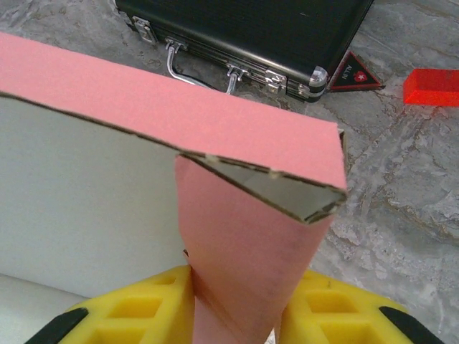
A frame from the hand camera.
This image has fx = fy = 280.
Suppose a straight sweep across the picture passes the red block at (427, 86) and then the small red-and-black triangle at (353, 77). Does it end on the right or left side?
left
If this photo were mirrored left to right, would the red block at (427, 86) end up on the right half?
no
